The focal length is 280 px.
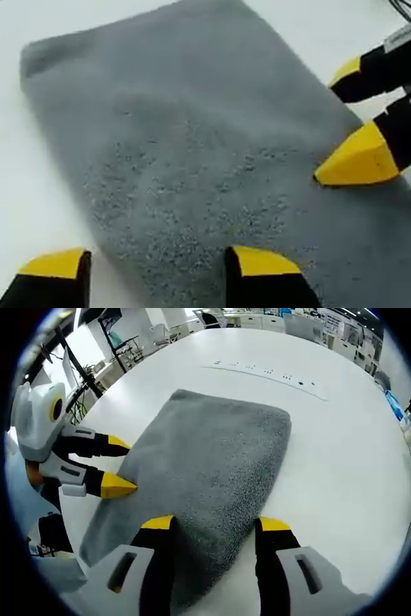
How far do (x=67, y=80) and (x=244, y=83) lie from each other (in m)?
0.107

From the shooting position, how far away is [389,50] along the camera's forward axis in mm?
153

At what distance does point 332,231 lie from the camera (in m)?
0.134

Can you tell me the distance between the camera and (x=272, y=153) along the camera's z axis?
0.146 meters

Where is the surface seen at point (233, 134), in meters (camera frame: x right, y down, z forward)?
(0.014, -0.010, 0.146)

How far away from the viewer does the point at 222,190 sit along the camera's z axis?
0.429ft

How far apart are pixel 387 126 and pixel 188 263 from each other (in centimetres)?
11.9

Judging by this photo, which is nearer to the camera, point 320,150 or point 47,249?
point 47,249

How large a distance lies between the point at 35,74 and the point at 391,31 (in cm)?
48.6

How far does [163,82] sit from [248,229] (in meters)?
0.091

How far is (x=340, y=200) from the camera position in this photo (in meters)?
0.145

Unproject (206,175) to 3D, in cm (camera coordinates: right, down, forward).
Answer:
(0.1, 1.0, 13.3)

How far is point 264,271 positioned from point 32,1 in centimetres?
27.5

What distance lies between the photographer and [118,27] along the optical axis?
173 millimetres

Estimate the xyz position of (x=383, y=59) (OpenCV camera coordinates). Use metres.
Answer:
(0.122, -0.058, 0.157)

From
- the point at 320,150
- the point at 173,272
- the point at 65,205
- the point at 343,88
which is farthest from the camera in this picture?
the point at 343,88

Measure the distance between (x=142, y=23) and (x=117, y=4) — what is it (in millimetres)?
66

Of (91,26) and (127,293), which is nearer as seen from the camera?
(127,293)

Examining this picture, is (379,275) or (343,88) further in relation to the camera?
(343,88)

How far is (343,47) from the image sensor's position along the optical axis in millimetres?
275

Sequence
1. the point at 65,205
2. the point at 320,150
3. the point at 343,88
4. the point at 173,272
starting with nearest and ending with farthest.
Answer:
the point at 173,272 → the point at 65,205 → the point at 320,150 → the point at 343,88

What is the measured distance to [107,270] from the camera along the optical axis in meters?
0.117

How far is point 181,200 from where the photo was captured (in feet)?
0.406
